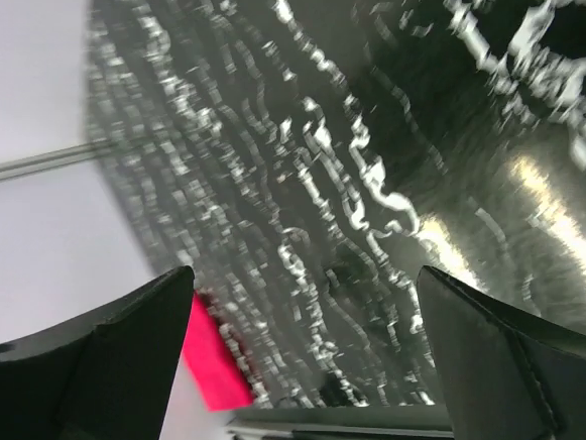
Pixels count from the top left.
whats closer to the camera pixel (556, 0) or pixel (166, 3)
1: pixel (166, 3)
2: pixel (556, 0)
=> 2: pixel (556, 0)
Need the farther of pixel (526, 155) and pixel (178, 204) from the camera.
1: pixel (526, 155)
2: pixel (178, 204)
=> 2: pixel (178, 204)
Distance of pixel (315, 128) from the lens?
1: 162 mm
2: 342 mm
=> 2: 342 mm
Tell me if pixel (325, 262) is beyond 200 mm from the camera.
1: No
2: Yes
=> 2: Yes
